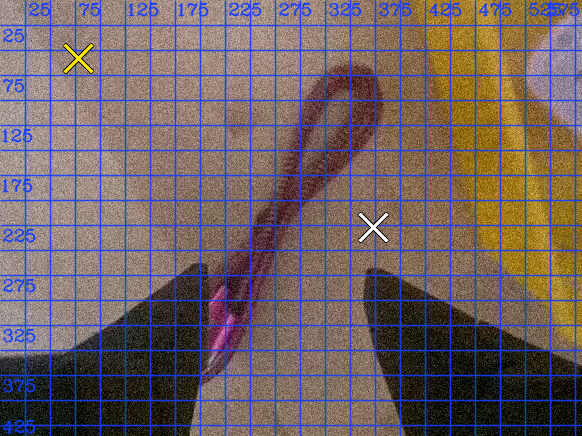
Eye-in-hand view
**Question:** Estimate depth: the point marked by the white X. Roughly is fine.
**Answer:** Approximately 171 millimeters

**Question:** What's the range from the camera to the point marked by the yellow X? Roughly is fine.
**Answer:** Approximately 154 millimeters

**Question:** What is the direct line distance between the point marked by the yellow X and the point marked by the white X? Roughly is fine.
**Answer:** Approximately 142 millimeters

